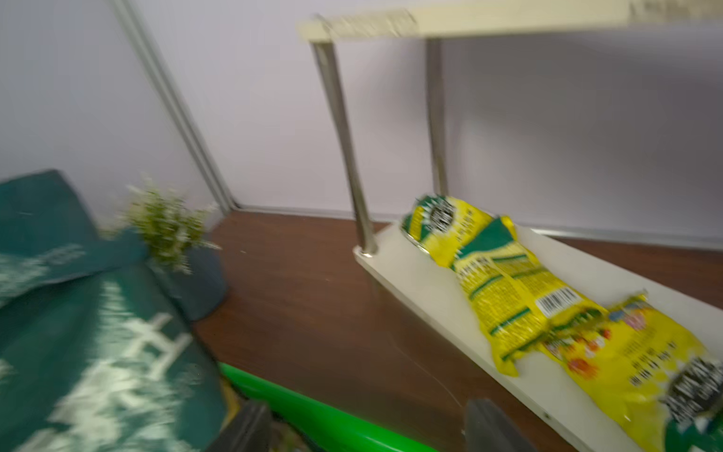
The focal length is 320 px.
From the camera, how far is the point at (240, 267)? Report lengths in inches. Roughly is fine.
25 inches.
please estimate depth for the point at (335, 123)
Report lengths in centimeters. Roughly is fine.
38 centimeters.
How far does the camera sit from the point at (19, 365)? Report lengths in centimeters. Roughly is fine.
14 centimeters.
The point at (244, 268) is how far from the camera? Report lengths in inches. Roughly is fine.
25 inches.
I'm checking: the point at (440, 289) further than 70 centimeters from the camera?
No.
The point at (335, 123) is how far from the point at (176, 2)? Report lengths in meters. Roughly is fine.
0.44 meters.
